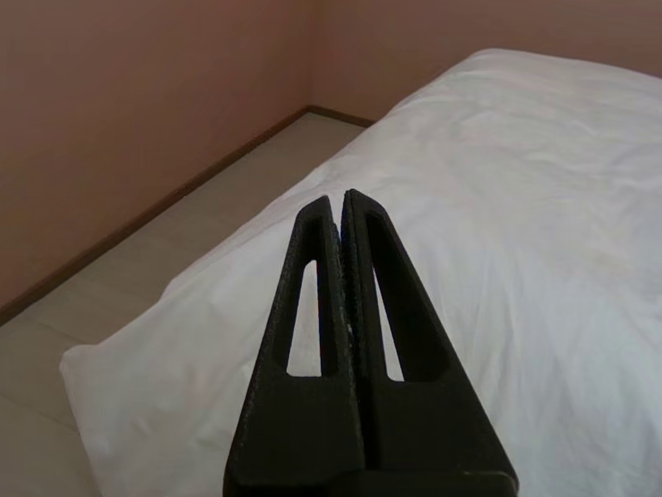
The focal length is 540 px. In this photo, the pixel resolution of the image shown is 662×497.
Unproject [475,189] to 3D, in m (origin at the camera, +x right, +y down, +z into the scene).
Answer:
(0.181, -0.076, 0.698)

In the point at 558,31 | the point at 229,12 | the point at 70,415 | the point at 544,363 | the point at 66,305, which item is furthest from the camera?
the point at 558,31

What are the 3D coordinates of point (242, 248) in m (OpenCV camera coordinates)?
(-0.098, -0.001, 0.592)

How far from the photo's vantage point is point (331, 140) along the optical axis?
2.466m

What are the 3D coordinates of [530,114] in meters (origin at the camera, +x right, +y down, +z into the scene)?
(0.394, -0.268, 1.101)

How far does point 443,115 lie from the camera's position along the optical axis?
3.287ft

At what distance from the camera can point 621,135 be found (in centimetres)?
109.3

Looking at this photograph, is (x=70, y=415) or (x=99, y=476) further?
(x=70, y=415)

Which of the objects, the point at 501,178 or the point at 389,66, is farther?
the point at 389,66

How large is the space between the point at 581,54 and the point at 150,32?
1.837 meters

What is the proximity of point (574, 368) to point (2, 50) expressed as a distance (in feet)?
3.662

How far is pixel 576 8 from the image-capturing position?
2.282 m

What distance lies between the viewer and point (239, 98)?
2016mm

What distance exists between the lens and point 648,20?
7.341 ft

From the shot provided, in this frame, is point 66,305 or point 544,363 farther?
point 66,305

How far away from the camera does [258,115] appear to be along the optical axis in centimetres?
222.1

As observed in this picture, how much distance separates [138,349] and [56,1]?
884 mm

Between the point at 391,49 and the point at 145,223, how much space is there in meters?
1.548

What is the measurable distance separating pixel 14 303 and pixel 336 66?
1.979 meters

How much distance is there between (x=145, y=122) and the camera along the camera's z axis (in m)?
1.511

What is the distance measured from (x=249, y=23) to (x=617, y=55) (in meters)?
1.548

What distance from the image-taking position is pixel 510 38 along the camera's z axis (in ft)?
7.908

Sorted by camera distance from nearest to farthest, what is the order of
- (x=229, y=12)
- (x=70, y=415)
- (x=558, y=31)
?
(x=70, y=415) → (x=229, y=12) → (x=558, y=31)
